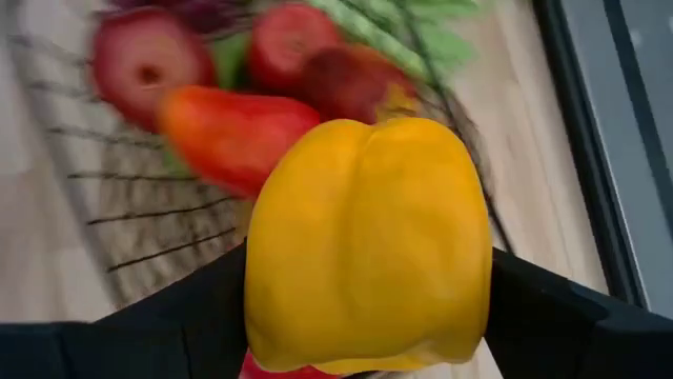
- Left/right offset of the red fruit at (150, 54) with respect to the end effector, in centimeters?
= 12.0 left
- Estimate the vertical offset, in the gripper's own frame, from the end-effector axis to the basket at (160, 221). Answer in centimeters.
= 7.9 down
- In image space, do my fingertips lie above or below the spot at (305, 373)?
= above
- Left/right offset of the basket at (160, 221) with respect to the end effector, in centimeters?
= 17.0 left
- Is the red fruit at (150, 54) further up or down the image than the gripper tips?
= up
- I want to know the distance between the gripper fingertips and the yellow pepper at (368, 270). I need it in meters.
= 0.034
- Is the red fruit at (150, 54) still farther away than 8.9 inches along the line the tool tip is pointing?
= no
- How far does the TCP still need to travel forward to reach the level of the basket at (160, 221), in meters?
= 0.184
